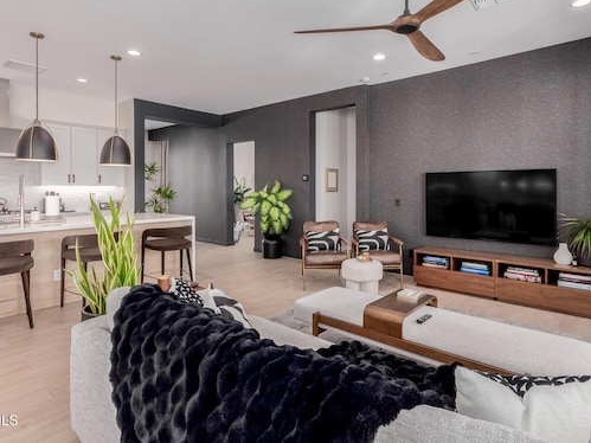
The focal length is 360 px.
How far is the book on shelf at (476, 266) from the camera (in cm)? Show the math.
Edges: (460, 265), (489, 266)
True size ≈ 32.7 cm
Size in the image = √((489 − 460)² + (266 − 265)²) = 29 px
Distance from the camera = focal length × true size / size in the image = 360 × 32.7 / 29 = 405.9 cm
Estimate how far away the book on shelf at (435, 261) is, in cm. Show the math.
Edges: (421, 259), (449, 263)
True size ≈ 34.9 cm
Size in the image = √((449 − 421)² + (263 − 259)²) = 28 px
Distance from the camera = focal length × true size / size in the image = 360 × 34.9 / 28 = 448.7 cm
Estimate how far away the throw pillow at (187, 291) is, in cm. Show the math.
Edges: (171, 285), (204, 302)
True size ≈ 18.8 cm
Size in the image = √((204 − 171)² + (302 − 285)²) = 37 px
Distance from the camera = focal length × true size / size in the image = 360 × 18.8 / 37 = 182.9 cm
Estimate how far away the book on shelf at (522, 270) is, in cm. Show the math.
Edges: (506, 268), (539, 273)
True size ≈ 35.4 cm
Size in the image = √((539 − 506)² + (273 − 268)²) = 33 px
Distance from the camera = focal length × true size / size in the image = 360 × 35.4 / 33 = 386.2 cm
